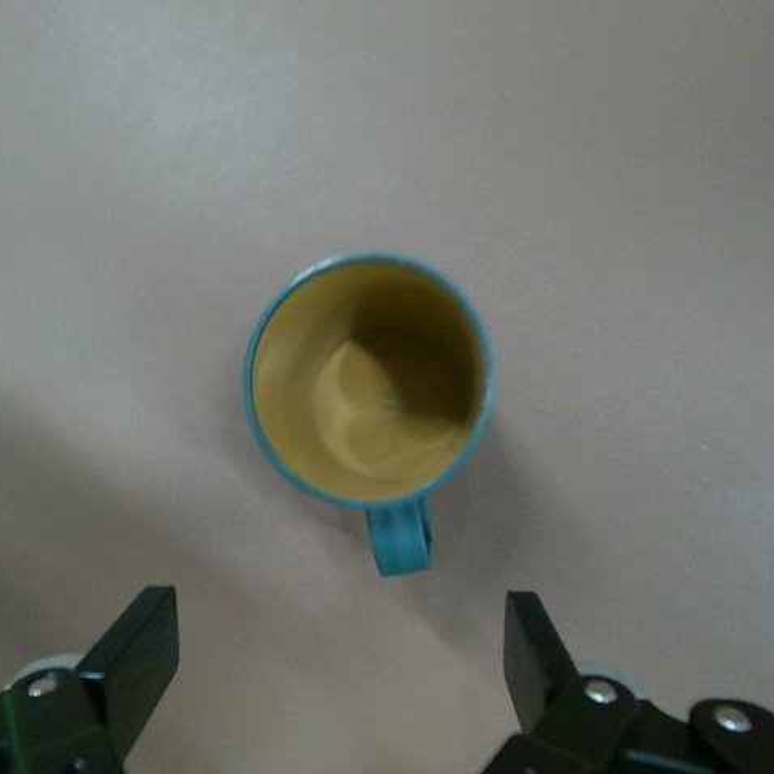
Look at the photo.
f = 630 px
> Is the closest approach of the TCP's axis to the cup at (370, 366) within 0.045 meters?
Nope
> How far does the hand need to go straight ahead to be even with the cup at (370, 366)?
13.5 centimeters
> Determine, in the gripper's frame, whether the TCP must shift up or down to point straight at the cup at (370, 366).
Up
